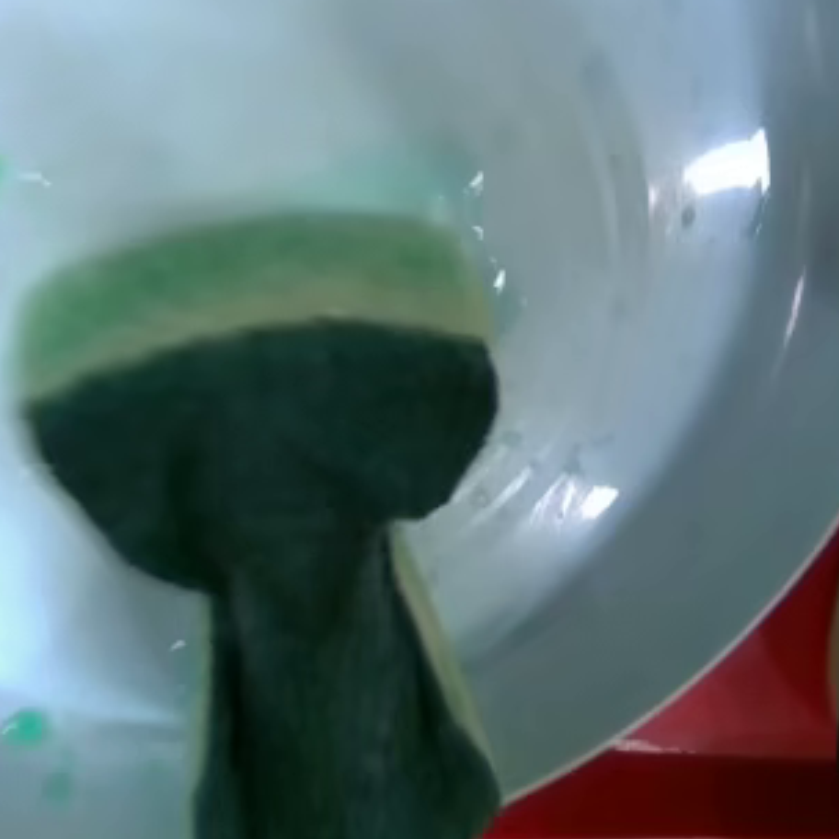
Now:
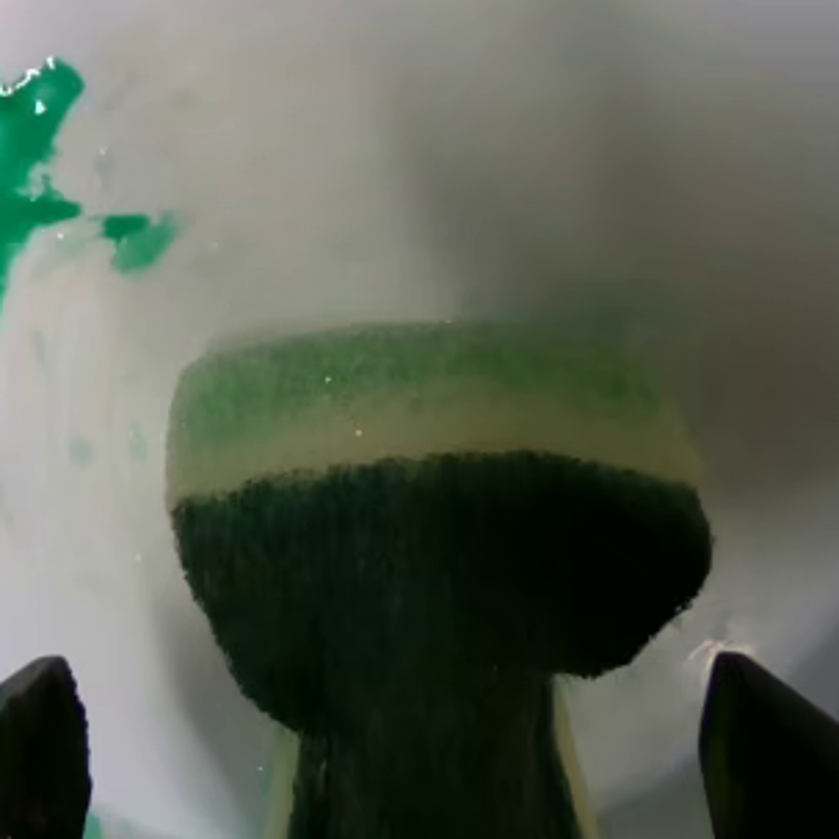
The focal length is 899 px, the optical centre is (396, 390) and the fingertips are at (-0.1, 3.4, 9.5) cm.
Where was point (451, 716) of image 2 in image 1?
[299, 564]
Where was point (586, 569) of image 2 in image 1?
[390, 418]
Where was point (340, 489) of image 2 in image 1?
[164, 370]
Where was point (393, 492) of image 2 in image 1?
[209, 366]
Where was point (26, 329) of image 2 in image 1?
out of view
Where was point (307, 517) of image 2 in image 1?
[140, 399]
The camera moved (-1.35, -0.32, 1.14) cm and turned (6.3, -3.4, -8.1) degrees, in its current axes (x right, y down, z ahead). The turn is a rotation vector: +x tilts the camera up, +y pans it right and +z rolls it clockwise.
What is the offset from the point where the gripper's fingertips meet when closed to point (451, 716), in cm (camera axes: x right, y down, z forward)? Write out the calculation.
In image 1: (299, 564)
Lens distortion: small
Corrected for the turn = (299, 564) rotated by (-6.3, 3.4, 8.1) degrees = (320, 655)
Disparity in x = 320 - 451 = -131 px
Pixels from centre = 320 - 396 = -76 px
Depth = (focal length * move right - pixels from centre * move ahead) / disparity = (899 * (-1.35) - (-76) * 1.14) / (-131) = (-1213.65 - (-86.64)) / (-131) = -1127.01 / (-131) = 8.6 cm
Right of the camera = (x - centre x) * depth / focal length = (451 - 396) * 8.6 / 899 = 0.5 cm
Down from the camera = (y - centre y) * depth / focal length = (716 - 390) * 8.6 / 899 = 3.1 cm
Offset = (right, down, depth) - fingertips = (0.5, 3.1, 8.6) - (-0.1, 3.4, 9.5) = (0.6, -0.3, -0.9) cm
Would the fingertips close on that exact spot? yes
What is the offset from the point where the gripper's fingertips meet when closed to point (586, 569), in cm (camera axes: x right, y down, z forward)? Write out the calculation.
In image 1: (390, 418)
Lens distortion: small
Corrected for the turn = (390, 418) rotated by (-6.3, 3.4, 8.1) degrees = (432, 520)
Disparity in x = 432 - 586 = -154 px
Pixels from centre = 432 - 396 = 36 px
Depth = (focal length * move right - pixels from centre * move ahead) / disparity = (899 * (-1.35) - 36 * 1.14) / (-154) = (-1213.65 - 41.04) / (-154) = -1254.69 / (-154) = 8.1 cm
Right of the camera = (x - centre x) * depth / focal length = (586 - 396) * 8.1 / 899 = 1.7 cm
Down from the camera = (y - centre y) * depth / focal length = (569 - 390) * 8.1 / 899 = 1.6 cm
Offset = (right, down, depth) - fingertips = (1.7, 1.6, 8.1) - (-0.1, 3.4, 9.5) = (1.8, -1.8, -1.4) cm
Would the fingertips close on that exact spot? no
